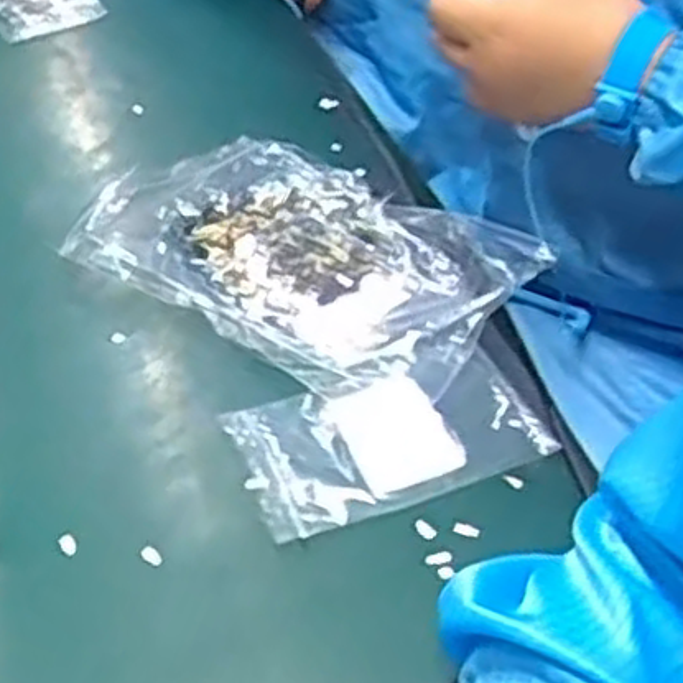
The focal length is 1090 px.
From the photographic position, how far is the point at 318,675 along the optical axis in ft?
1.542

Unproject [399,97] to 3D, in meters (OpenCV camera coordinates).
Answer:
(0.062, -0.262, 1.167)

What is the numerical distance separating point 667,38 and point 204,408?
311 millimetres

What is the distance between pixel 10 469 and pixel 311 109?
39.0 cm

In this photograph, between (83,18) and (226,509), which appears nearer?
(226,509)

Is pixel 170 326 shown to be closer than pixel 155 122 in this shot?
Yes

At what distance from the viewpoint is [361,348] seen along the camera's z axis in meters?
0.596

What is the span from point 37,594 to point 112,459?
0.284 feet

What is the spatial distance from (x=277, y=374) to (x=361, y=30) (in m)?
0.650

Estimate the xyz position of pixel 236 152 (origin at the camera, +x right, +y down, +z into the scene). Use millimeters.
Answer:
(-74, -133, 758)

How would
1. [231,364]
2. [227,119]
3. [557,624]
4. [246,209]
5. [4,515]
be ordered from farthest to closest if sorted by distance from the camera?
[227,119] > [246,209] > [231,364] > [4,515] > [557,624]

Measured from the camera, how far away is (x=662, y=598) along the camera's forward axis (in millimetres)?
394

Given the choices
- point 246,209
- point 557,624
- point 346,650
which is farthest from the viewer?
point 246,209

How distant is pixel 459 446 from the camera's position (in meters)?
0.550

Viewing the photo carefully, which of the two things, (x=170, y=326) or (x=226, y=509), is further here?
(x=170, y=326)

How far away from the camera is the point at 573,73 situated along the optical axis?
0.592m

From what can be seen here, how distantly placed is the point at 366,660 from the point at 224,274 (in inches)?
10.55

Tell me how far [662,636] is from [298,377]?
256 mm

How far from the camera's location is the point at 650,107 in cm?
55.4

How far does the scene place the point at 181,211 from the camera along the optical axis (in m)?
0.711

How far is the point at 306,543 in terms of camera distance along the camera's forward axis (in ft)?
1.665

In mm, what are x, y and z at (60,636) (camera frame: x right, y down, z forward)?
(-124, 129, 482)

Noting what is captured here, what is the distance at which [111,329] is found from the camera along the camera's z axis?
638 mm
